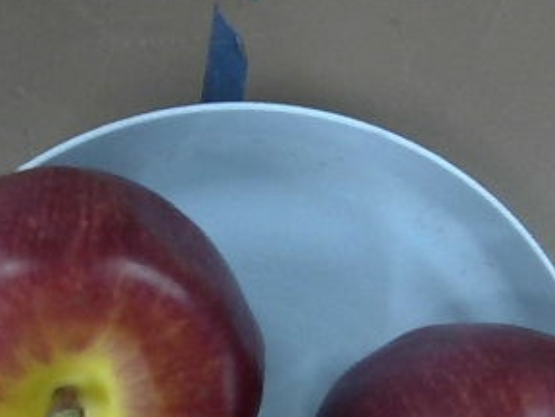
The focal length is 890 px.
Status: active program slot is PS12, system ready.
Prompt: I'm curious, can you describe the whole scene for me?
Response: A pale, round plate sits on a brownish surface, holding two dark red apples that are only partly in view. The apple on the left has a yellow patch around its stem. A dark blue strip that looks like tape sticks out past the plate's far rim.

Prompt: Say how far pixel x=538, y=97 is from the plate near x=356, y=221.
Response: about 0.056 m

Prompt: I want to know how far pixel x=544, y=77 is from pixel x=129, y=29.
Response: about 0.102 m

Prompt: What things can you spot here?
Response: Two apples, a plate, blue tape-like strip

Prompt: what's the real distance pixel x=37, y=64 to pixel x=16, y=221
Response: about 0.067 m

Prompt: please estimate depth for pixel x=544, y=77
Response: about 0.229 m

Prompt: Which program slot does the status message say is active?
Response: PS12

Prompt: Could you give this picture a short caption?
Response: Two red apples rest on a pale plate with a strip of blue tape beside it.

